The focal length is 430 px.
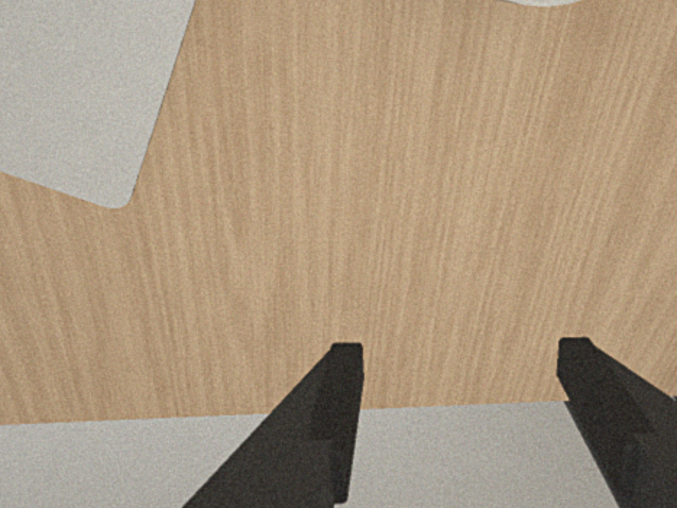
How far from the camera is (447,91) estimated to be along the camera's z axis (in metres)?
0.183

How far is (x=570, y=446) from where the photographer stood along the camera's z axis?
193.7 centimetres

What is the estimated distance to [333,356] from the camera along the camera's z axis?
0.086 metres

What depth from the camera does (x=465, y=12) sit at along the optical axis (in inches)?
6.44

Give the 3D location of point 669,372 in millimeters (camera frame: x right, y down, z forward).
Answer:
(240, 86, 291)

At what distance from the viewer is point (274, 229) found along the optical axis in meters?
0.224

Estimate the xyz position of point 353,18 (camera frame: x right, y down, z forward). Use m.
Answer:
(0.007, -0.097, 0.167)

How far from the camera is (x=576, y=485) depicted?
211.7 cm

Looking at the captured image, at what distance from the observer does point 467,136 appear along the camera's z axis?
19.4 centimetres

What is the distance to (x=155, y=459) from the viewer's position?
1870 mm

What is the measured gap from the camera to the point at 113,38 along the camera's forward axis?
6.83 inches

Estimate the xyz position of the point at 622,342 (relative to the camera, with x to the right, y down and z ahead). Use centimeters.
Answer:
(19.2, 5.9, 27.3)
